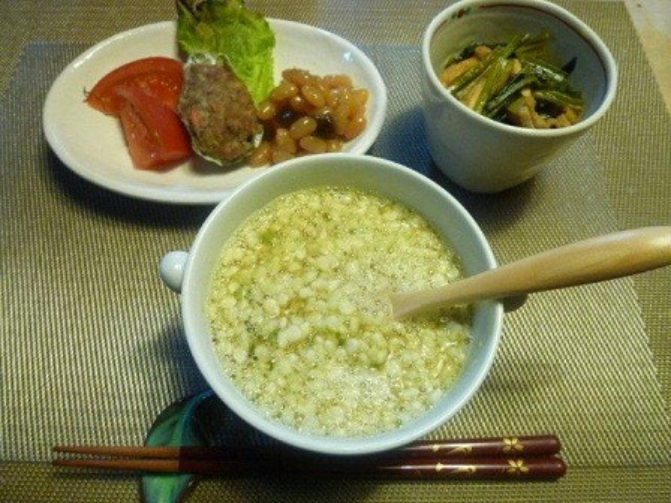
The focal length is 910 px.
Going straight from the white plate at (187, 178) to the chopstick at (367, 467) covers 7.4 inches.
Behind the chopstick at (367, 467), at a greater camera distance, sits the curry flavored chicken piece at (219, 113), by 3.3 inches.
Of the white bowl of rice porridge at (334, 304) and the white plate, the one farther from the camera is the white plate.
Seen from the camera, the simmered greens lies at a depth of 18.5 inches.
Comparing the tomato slice at (141, 78) with the spot at (587, 267), the nearer to the camera is the spot at (587, 267).
The segment joining the tomato slice at (141, 78) and the spot at (587, 267) has a length of 11.3 inches.
The spot at (105, 310) lies at roughly 17.7 inches from the camera.
